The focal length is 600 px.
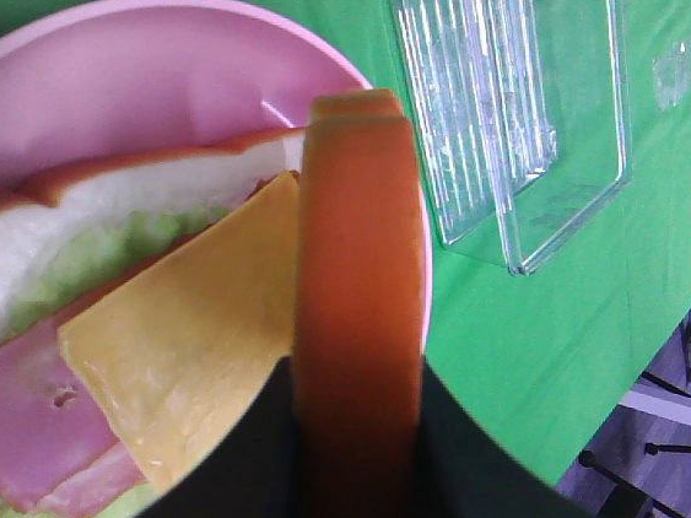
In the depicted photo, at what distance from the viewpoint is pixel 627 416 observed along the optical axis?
245.8 centimetres

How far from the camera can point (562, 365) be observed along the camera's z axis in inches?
17.57

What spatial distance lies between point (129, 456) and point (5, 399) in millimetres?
40

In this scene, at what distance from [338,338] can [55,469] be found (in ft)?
0.389

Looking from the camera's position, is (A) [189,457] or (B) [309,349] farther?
(A) [189,457]

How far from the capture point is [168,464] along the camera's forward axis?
0.189 metres

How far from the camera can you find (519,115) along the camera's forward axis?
36.2cm

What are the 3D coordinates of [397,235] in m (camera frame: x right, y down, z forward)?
(0.007, -0.003, 0.085)

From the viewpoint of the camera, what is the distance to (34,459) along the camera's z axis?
0.160 metres

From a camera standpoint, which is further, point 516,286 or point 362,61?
point 516,286

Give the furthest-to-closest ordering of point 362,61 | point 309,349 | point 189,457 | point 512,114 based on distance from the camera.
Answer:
point 512,114 > point 362,61 > point 189,457 > point 309,349

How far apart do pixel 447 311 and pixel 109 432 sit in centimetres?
20.6

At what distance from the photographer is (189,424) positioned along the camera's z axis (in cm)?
19.2

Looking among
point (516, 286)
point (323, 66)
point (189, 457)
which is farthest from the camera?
point (516, 286)

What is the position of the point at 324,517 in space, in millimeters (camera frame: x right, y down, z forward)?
(-3, 37, 89)

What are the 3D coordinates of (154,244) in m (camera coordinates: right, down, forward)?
(-0.056, -0.004, 0.179)

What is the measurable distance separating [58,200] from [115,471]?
7.9 cm

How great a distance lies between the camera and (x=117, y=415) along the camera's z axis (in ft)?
0.567

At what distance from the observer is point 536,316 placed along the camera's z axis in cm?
41.0

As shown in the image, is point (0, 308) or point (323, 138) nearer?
point (323, 138)

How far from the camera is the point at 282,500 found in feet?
0.265

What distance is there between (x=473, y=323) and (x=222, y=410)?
0.196m
